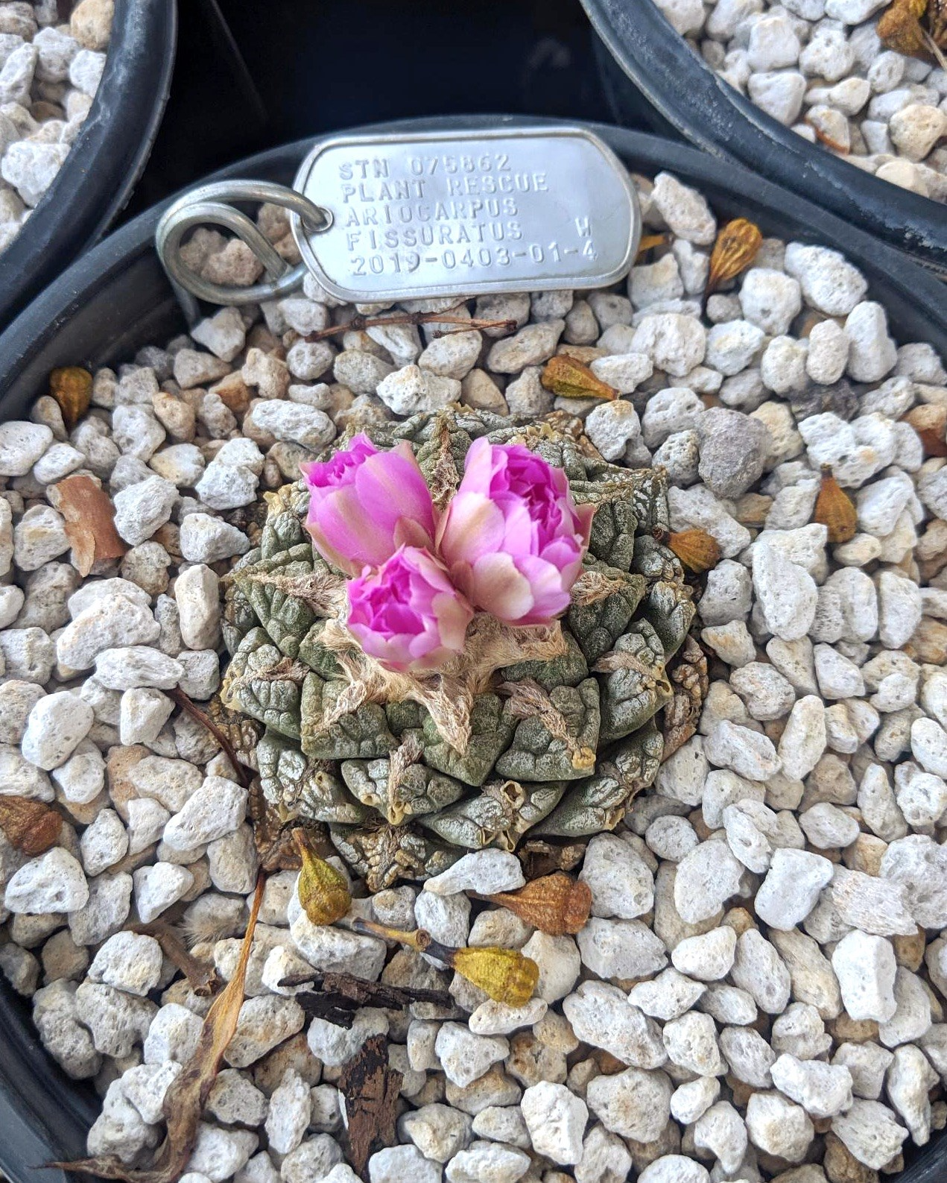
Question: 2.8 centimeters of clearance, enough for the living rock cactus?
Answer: nope

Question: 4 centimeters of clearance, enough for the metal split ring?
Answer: yep

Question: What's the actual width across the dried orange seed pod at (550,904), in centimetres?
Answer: The width of the dried orange seed pod at (550,904) is 0.8 centimeters.

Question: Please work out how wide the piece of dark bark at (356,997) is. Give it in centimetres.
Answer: The piece of dark bark at (356,997) is roughly 0.7 centimeters across.

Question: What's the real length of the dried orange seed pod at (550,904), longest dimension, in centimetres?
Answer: The estimated length of the dried orange seed pod at (550,904) is 1.4 centimeters.

